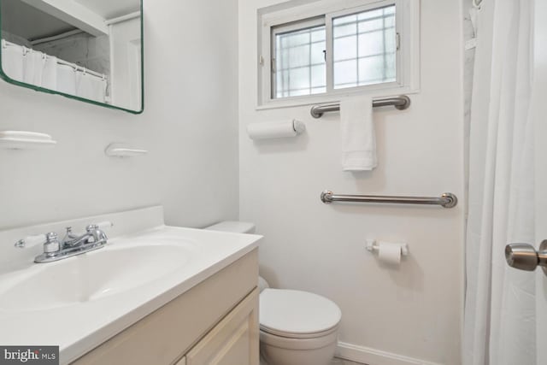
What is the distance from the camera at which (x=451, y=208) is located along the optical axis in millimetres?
1252

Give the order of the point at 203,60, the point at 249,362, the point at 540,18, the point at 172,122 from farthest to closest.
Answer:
1. the point at 203,60
2. the point at 172,122
3. the point at 249,362
4. the point at 540,18

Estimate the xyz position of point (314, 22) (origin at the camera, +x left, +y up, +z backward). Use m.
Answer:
(-0.26, 1.02, -1.61)

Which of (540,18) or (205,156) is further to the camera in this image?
(205,156)

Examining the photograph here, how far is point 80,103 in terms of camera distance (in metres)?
0.78

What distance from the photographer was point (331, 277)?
1.49m

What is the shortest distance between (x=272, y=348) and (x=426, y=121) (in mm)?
1309

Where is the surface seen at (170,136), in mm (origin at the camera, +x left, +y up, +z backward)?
(464, 208, -1135)

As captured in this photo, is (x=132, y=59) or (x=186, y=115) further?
(x=186, y=115)

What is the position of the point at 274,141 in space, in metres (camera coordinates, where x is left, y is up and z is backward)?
(-0.01, 0.26, -1.59)

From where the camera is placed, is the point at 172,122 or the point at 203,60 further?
the point at 203,60

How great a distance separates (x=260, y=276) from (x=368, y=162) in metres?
0.98

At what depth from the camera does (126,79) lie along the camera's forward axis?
0.91 metres

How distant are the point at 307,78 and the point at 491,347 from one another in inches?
60.1

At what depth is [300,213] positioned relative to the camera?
1551 mm

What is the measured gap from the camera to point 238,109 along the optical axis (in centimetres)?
169

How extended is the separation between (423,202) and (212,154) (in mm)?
1139

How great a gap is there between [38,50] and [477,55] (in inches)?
58.0

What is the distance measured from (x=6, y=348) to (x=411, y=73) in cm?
164

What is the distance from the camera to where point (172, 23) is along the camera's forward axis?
3.78 feet

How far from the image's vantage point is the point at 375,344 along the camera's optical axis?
1405mm

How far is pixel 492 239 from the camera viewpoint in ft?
2.56

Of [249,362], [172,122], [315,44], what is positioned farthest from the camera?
[315,44]
